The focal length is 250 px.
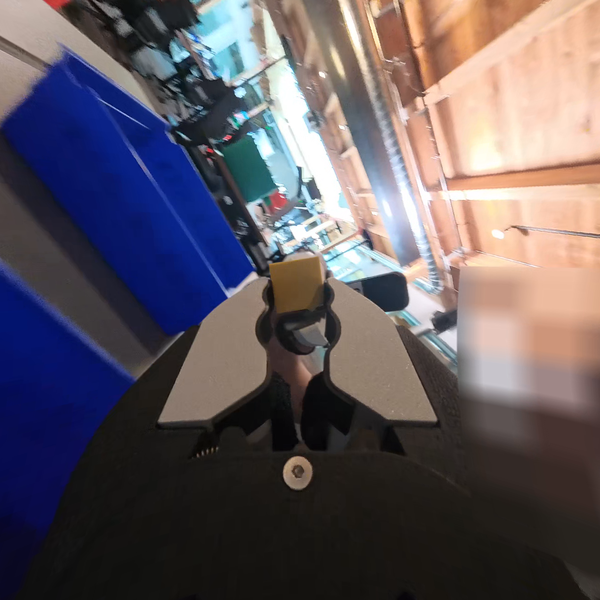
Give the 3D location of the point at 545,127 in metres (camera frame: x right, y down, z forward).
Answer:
(2.319, -1.623, 2.375)

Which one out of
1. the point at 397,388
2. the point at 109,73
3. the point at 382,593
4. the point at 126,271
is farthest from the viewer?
the point at 109,73

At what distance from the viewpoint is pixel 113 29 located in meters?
2.69

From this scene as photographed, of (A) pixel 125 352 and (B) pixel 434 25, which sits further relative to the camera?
(B) pixel 434 25

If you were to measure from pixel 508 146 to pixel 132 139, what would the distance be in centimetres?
383.2

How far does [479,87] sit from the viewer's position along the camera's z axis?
9.149ft

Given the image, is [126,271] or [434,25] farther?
[434,25]

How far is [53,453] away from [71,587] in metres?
0.13

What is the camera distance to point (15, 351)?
0.345ft

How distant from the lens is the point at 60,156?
247mm

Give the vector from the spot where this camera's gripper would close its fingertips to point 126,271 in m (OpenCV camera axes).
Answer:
(-0.199, -0.023, 0.146)

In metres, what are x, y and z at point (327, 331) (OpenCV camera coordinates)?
(0.012, 0.013, 0.107)

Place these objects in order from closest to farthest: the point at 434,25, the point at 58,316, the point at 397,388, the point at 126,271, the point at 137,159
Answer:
the point at 397,388 < the point at 58,316 < the point at 137,159 < the point at 126,271 < the point at 434,25

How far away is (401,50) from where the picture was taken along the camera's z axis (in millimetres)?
3307

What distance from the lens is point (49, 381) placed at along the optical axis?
0.11 meters

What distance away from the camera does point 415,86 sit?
11.240 feet

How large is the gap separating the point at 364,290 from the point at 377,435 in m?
0.25

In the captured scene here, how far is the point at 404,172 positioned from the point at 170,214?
415.4cm

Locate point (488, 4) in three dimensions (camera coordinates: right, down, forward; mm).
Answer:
(1743, -2724, 2323)

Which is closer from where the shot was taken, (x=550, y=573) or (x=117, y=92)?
(x=550, y=573)

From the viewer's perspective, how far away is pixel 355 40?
3.15 meters

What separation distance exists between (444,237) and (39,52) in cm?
501.1

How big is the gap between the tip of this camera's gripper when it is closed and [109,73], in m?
0.77

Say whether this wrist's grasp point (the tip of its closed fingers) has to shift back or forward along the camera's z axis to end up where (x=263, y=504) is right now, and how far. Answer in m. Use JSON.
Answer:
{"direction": "back", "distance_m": 0.098}

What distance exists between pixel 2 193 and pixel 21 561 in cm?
26.6

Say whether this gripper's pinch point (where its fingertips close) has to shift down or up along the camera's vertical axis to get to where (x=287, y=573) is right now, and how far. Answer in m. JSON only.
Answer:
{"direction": "down", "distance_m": 0.051}

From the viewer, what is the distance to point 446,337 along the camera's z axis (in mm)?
4559
